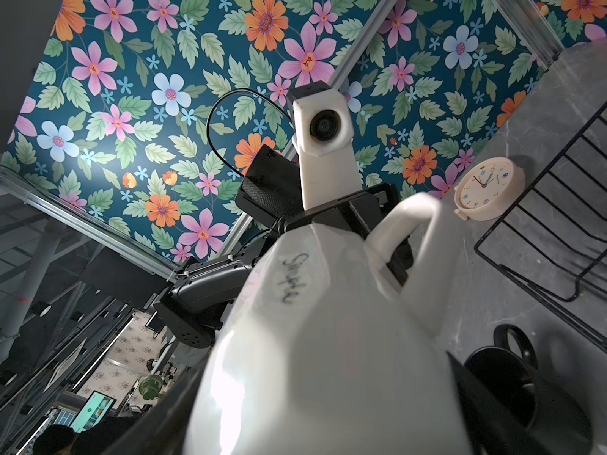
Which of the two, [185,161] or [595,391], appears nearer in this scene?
[595,391]

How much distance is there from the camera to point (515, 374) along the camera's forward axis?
0.957ft

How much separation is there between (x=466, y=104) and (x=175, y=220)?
2.760 ft

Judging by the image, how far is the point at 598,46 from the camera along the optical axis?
0.452m

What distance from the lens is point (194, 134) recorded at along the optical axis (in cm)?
66.5

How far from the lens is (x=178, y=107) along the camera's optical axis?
0.646m

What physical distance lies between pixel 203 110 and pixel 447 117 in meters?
0.627

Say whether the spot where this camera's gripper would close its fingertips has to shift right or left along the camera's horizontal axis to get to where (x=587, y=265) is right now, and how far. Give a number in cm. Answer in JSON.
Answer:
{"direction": "right", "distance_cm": 36.7}

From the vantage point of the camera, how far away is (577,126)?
1.338ft

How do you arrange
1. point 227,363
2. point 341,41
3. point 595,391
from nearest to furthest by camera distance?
1. point 227,363
2. point 595,391
3. point 341,41

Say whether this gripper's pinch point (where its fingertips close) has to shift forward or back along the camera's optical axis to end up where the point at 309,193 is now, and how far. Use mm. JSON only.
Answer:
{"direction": "forward", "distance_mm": 105}

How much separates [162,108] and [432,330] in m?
0.752

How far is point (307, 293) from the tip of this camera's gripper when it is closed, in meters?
0.043

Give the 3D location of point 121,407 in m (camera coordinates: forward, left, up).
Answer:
(2.961, 1.916, -1.792)

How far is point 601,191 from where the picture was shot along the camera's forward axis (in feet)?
1.084

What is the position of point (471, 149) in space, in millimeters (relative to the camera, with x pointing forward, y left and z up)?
(668, -471, 204)

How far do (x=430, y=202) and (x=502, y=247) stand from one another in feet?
1.482

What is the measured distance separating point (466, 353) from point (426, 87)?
0.576 m

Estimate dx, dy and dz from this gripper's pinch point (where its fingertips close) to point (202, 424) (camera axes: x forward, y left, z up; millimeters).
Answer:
(-34, 30, 6)

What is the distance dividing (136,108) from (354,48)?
540mm

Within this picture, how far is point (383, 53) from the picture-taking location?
0.595 metres

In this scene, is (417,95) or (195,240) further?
(195,240)

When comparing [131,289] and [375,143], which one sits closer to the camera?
[375,143]

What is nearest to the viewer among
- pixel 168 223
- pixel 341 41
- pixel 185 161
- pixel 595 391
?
pixel 595 391

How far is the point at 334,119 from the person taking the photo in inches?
6.81

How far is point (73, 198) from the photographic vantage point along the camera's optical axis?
0.724 meters

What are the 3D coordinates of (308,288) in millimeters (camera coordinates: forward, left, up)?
(69, -2, -15)
